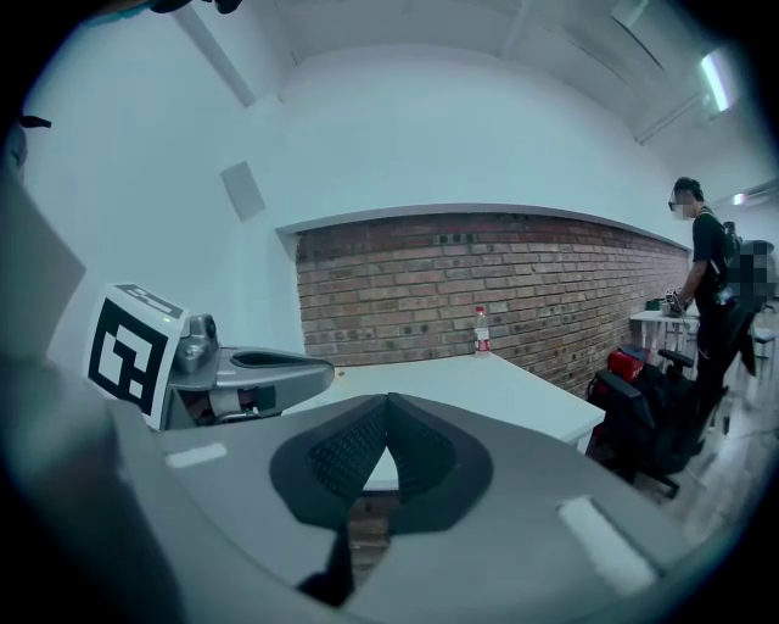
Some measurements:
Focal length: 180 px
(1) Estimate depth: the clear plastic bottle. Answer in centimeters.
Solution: 73.8
